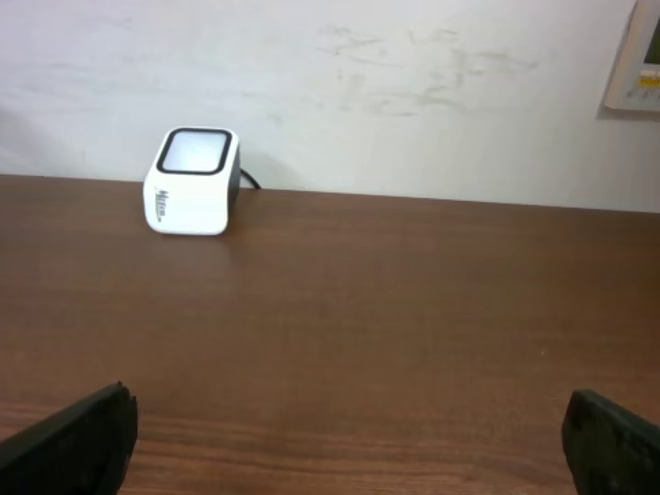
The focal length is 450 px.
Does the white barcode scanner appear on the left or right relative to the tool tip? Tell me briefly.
Going by the photo, left.

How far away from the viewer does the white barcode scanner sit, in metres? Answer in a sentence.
Its depth is about 0.477 m.

